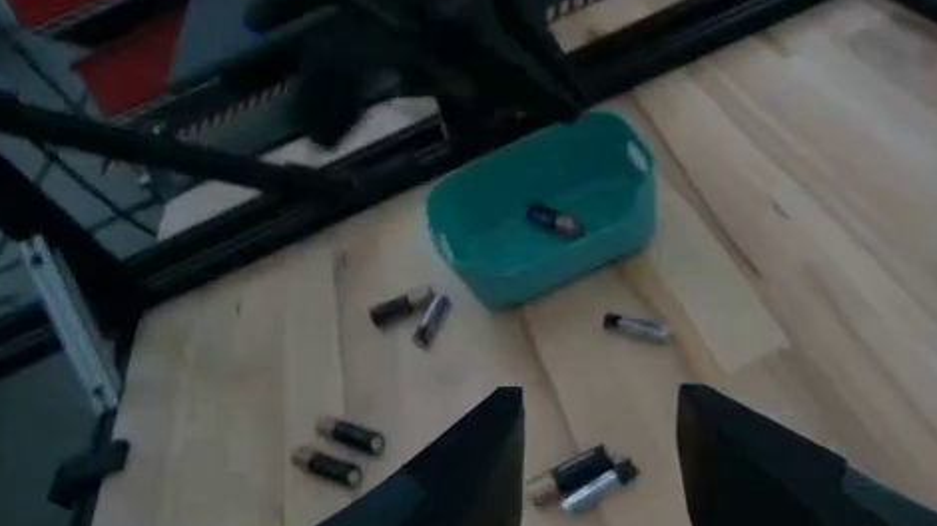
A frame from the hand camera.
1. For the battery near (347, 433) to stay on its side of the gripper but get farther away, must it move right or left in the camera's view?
left
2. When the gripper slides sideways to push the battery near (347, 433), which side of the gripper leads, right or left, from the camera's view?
left
